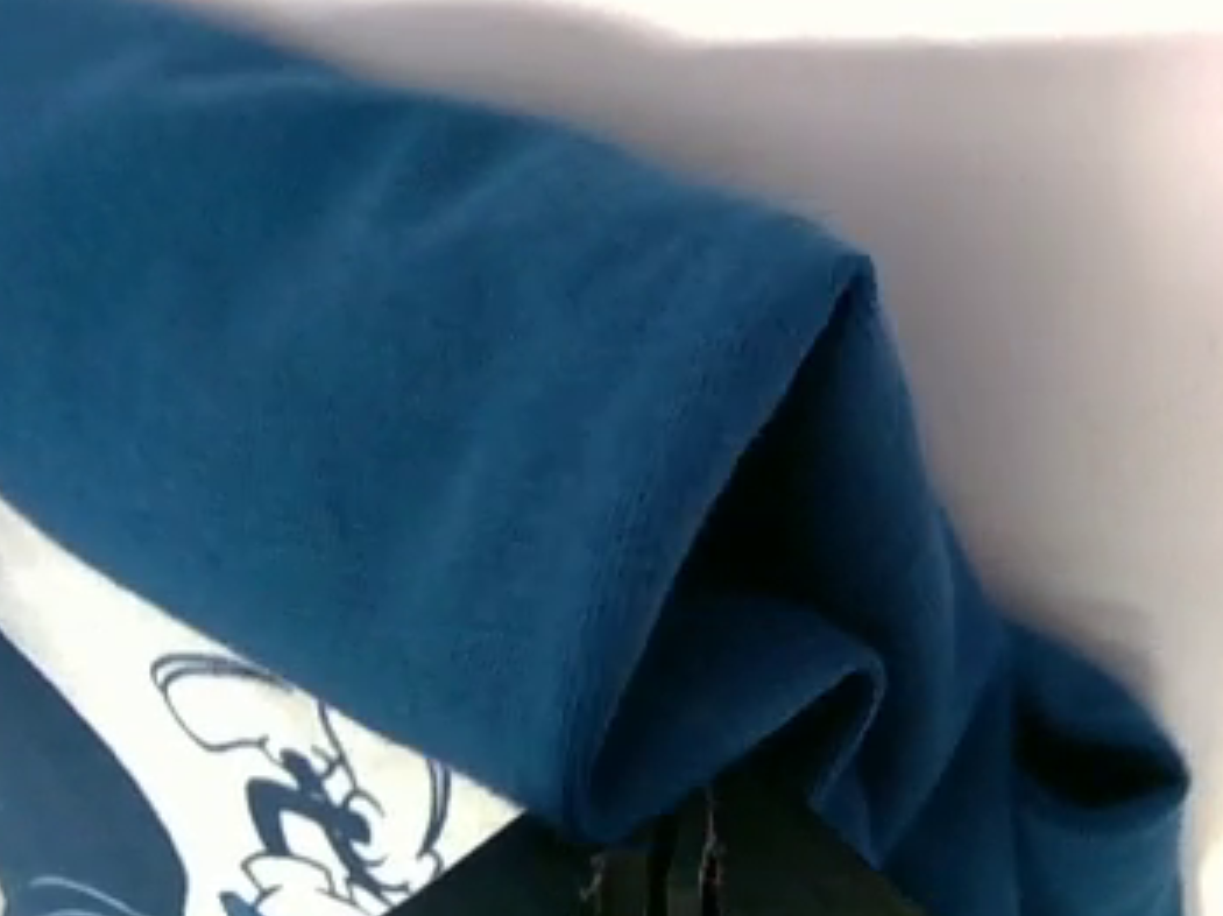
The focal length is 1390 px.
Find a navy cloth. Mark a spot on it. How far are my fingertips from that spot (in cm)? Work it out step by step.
Where the fingertips would meet: at (688, 696), depth ~ 14.9 cm
Navy cloth: at (501, 428), depth ~ 11.9 cm
Ahead = object depth - fingertip depth = 11.9 - 14.9 = -3.0 cm
Right of the fingertips ~ -1.5 cm
Down from the fingertips ~ -2.7 cm
Straight-line distance = sqrt(ahead**2 + right**2 + down**2) = sqrt((-3.0)**2 + (-1.5)**2 + (-2.7)**2) = 4.3 cm
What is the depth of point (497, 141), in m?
0.13
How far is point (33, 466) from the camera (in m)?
0.15
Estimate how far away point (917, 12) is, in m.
0.12
